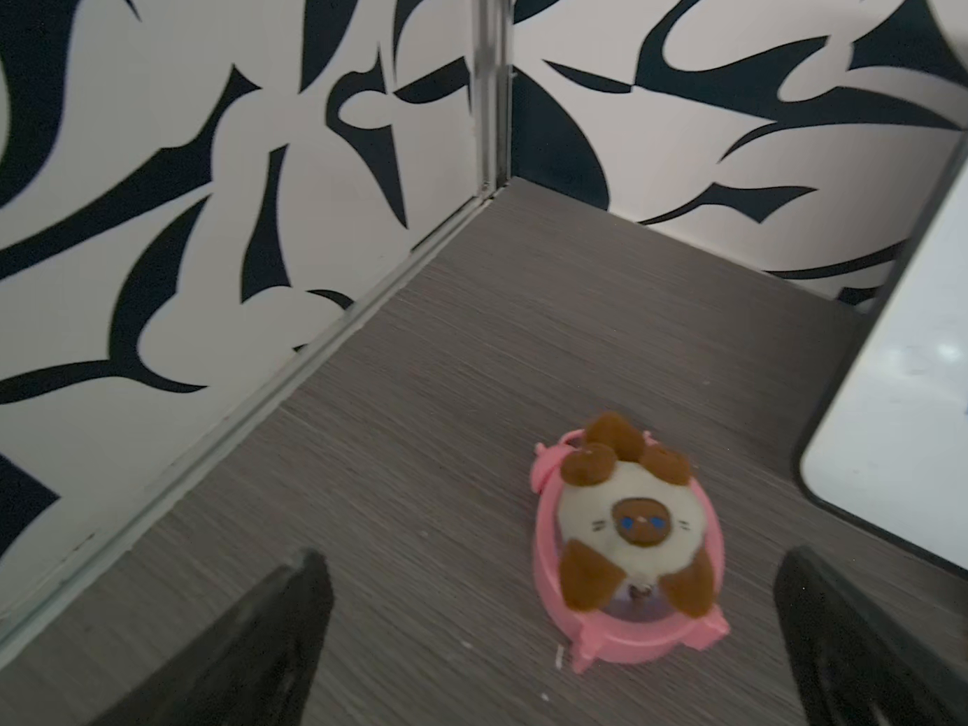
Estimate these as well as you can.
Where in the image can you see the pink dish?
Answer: 616,640
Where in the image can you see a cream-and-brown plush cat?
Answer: 630,524
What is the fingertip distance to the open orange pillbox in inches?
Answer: I can't answer that: there isn't an open orange pillbox in the photo.
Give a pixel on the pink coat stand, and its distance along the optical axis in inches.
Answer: I can't see the pink coat stand here.
